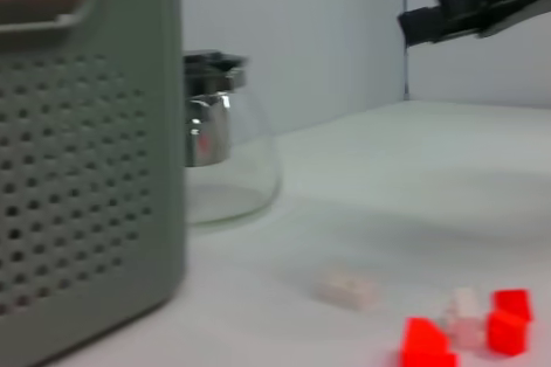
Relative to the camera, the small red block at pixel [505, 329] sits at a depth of 324 mm.
